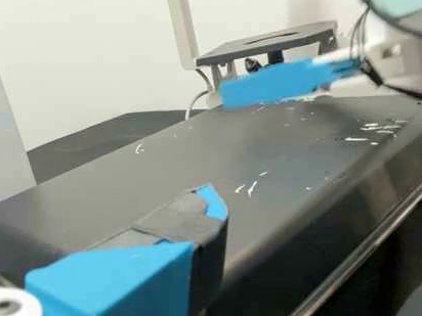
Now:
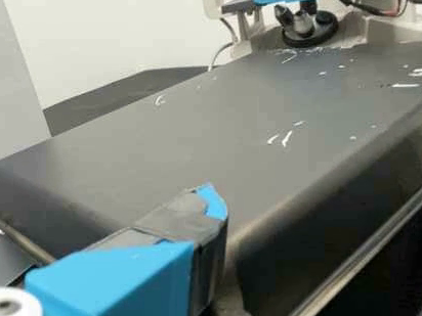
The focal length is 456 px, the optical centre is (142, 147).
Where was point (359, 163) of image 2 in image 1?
[312, 212]
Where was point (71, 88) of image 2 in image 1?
[53, 131]
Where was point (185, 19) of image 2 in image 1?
[164, 66]
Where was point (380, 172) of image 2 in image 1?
[332, 220]
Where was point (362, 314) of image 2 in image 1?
out of view
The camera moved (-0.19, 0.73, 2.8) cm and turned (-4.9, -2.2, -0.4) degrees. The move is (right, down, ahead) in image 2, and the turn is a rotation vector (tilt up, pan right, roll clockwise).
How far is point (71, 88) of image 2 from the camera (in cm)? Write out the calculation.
Match in image 1: (53, 131)
Lens distortion: small
With the camera's turn undone = (53, 131) rotated by (4.9, 2.2, 0.4) degrees = (71, 91)
Disparity in y = 91 - 88 = 3 px, too small to triangulate
Depth by eye ≈ 137.9 cm
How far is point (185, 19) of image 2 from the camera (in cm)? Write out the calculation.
Match in image 1: (164, 66)
Lens distortion: small
With the camera's turn undone = (164, 66) rotated by (4.9, 2.2, 0.4) degrees = (183, 25)
Disparity in y = 25 - 19 = 6 px, too small to triangulate
Depth by eye ≈ 132.7 cm
